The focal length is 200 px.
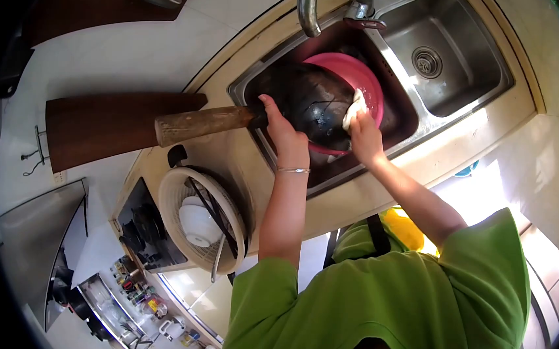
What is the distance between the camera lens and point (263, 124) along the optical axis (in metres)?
0.34

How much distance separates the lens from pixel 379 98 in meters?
0.47

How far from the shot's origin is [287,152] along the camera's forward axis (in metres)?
0.33

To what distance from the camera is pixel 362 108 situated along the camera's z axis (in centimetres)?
37.5

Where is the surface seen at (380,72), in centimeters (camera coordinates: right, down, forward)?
(26.6, -27.3, 44.0)

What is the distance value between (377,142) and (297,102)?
0.17 meters

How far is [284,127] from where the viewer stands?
0.33 meters

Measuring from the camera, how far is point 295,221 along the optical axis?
13.32 inches

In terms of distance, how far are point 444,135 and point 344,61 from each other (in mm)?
328

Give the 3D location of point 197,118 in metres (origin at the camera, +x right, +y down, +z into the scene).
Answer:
(-0.110, -0.073, 0.246)

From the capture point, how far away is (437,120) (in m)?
0.35

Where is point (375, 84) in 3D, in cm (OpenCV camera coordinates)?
(25.2, -24.0, 45.6)

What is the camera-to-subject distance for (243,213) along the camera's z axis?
55.8 cm

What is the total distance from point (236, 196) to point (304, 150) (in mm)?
282

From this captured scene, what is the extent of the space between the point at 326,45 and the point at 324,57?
0.06 metres

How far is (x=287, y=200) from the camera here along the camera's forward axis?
0.34 m

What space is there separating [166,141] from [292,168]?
0.651ft
